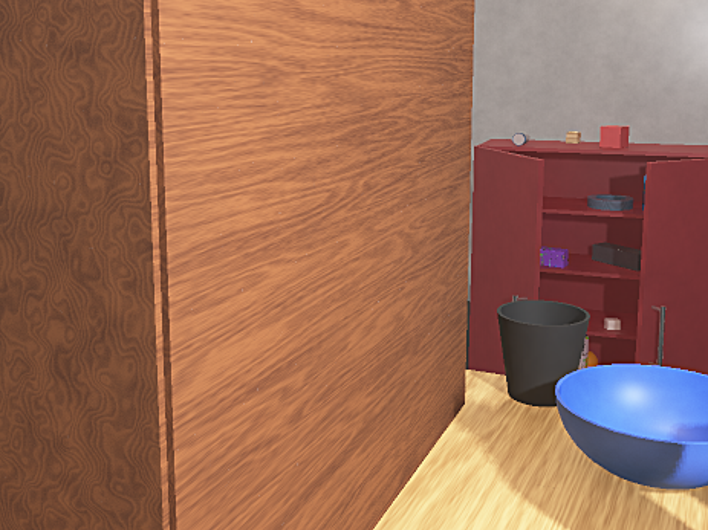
1. Give me the depth of the surface at [372, 458].
around 57.7 cm
2. If I drew a straight line from the cup near [540, 347] to the bowl near [652, 416], how long would it be?
around 10.5 cm
3. Has the surface at [606, 170] got more than 450 cm of space between it and the camera?
no
4. How far would I have to move to get from the surface at [457, 387] to the surface at [462, 428] in a straight line?
around 3.9 cm
5. Which object, the bowl near [652, 416] or the surface at [259, 332], has more distance to the camera?
the bowl near [652, 416]
6. What is the depth value of the cup near [540, 347]?
around 77.1 cm
